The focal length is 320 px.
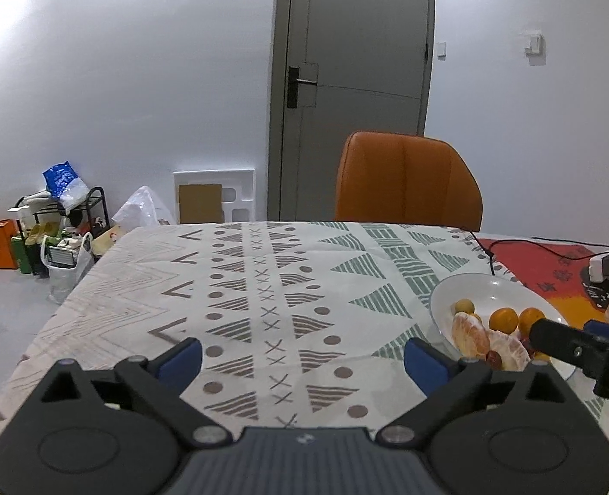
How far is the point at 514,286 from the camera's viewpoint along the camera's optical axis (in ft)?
1.248

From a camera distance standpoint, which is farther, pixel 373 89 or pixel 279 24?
pixel 373 89

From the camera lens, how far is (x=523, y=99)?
911mm

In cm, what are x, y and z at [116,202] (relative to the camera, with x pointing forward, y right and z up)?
(167.1, -112.2, 28.5)

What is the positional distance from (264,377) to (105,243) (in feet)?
5.316

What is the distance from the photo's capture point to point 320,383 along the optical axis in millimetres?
280

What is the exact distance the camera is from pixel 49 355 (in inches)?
10.14

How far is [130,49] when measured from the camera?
1.305 meters

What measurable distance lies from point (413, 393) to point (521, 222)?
3.480 ft

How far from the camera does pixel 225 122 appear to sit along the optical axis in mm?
1590

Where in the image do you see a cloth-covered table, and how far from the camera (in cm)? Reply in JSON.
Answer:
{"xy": [265, 287], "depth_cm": 40.6}

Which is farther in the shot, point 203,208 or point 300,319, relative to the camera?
point 203,208

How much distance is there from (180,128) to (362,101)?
1003 mm

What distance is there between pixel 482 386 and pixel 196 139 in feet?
5.818

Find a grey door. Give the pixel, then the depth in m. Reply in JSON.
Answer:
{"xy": [351, 85], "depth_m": 1.575}

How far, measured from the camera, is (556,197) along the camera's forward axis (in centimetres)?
82.0

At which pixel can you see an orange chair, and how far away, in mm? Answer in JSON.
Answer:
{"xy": [407, 180], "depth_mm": 884}

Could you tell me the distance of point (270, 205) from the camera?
1.821 metres

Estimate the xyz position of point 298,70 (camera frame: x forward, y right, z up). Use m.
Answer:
(1.510, -0.034, 0.939)

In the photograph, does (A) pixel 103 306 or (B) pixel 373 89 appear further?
(B) pixel 373 89
